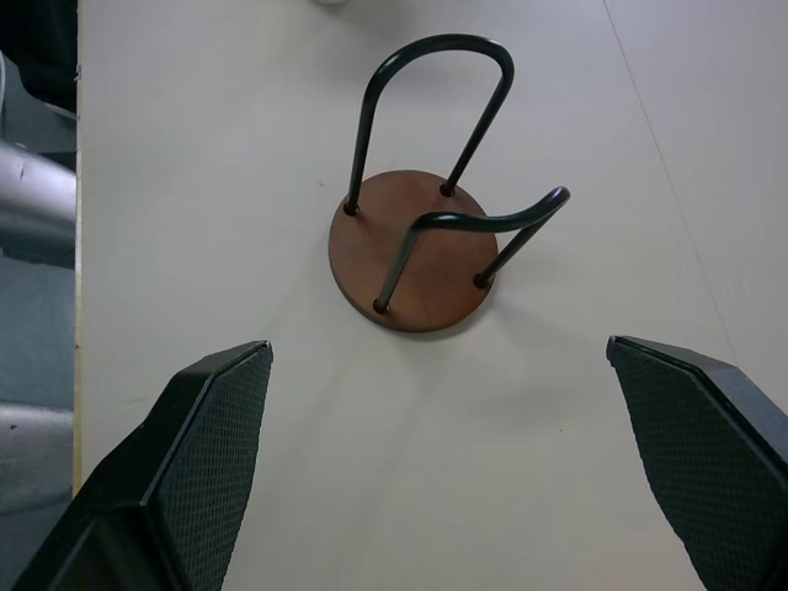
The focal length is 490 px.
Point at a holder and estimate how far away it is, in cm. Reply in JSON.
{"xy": [436, 276], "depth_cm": 28.3}
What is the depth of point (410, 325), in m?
0.27
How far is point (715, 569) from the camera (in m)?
0.07
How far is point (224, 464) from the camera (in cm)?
7.5
